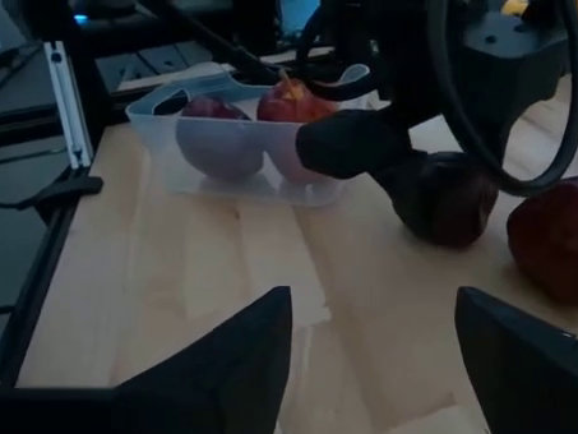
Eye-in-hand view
Is the red fruit at x=221, y=151 on the gripper's right or left side? -> left
How far should the end effector advance along its axis to be level with the red fruit at x=221, y=151? -> 251 millimetres
